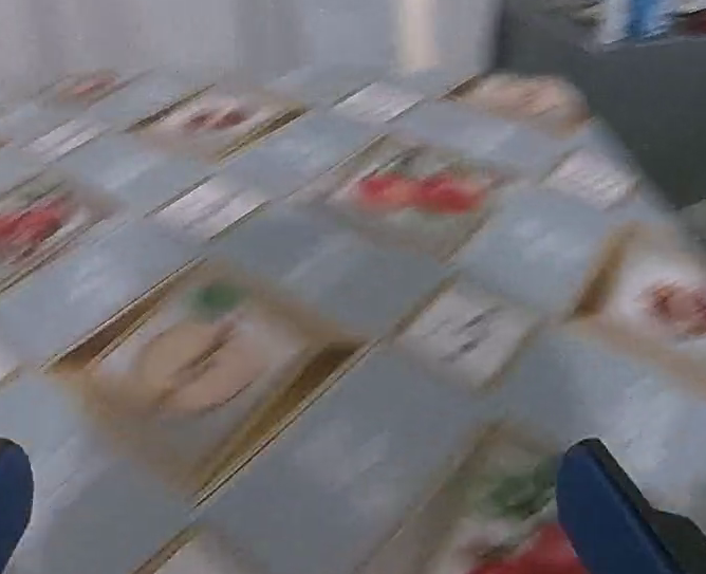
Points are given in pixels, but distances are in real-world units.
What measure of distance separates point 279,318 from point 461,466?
133 mm

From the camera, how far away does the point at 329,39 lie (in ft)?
3.87

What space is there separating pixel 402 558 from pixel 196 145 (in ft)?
1.25

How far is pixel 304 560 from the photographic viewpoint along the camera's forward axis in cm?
24.5

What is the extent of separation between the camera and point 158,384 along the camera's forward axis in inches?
12.50

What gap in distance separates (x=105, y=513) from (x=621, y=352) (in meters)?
0.27

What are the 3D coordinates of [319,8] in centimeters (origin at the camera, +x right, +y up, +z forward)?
(-5.4, 52.0, 114.2)

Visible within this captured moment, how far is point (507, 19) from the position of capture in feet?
3.69

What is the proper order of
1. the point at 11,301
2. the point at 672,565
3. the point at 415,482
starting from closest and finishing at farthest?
the point at 672,565, the point at 415,482, the point at 11,301

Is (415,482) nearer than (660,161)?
Yes

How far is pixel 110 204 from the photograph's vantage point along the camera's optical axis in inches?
17.68

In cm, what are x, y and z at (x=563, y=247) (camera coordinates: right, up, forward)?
(13.4, 2.4, 39.8)

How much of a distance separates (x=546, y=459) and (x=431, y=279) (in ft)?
0.44

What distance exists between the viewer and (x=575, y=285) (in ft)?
1.21

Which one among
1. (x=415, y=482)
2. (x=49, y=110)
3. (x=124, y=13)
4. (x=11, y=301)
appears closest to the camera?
(x=415, y=482)

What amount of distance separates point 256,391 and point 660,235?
0.943 feet

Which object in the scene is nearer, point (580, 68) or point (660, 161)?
point (580, 68)

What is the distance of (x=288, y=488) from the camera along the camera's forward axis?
0.895 ft

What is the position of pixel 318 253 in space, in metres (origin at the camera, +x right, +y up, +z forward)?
(-0.021, 0.021, 0.402)

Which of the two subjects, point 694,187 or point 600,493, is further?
point 694,187

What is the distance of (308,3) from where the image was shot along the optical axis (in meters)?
1.13

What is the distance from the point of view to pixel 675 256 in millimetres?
391

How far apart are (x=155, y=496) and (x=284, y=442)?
0.06 m
